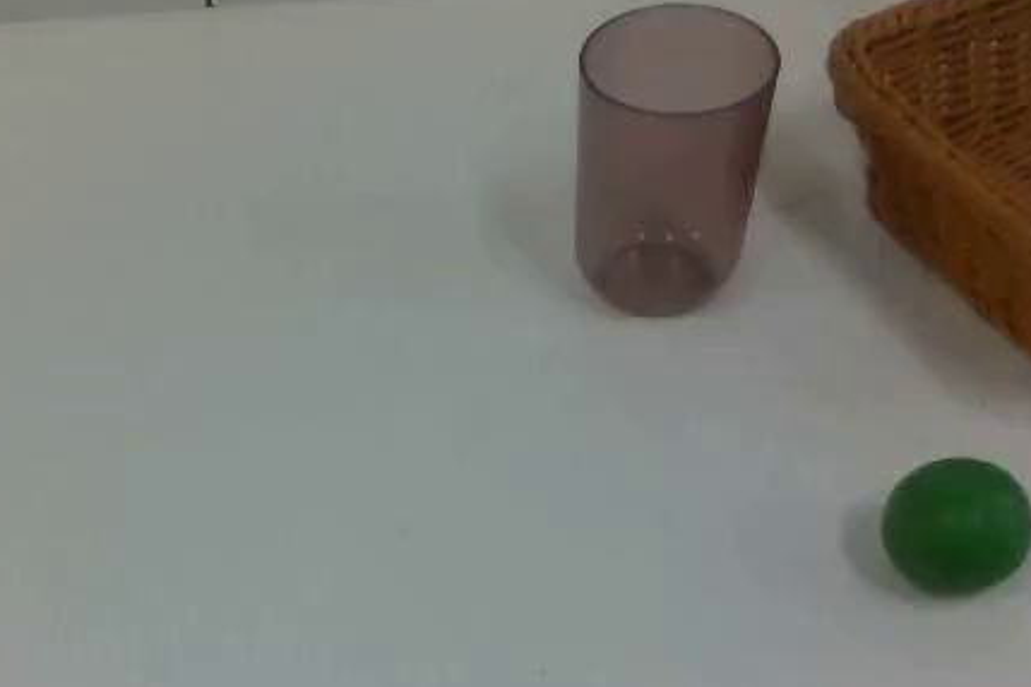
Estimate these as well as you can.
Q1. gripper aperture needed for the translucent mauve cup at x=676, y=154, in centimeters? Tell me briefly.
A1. The span of the translucent mauve cup at x=676, y=154 from edge to edge is 6.4 cm.

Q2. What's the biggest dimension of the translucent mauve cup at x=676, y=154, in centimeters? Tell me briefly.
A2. In real life, the translucent mauve cup at x=676, y=154 is about 11.3 cm long.

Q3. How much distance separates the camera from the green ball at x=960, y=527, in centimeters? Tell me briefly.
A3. The distance between the lens and the green ball at x=960, y=527 is 45.3 cm.

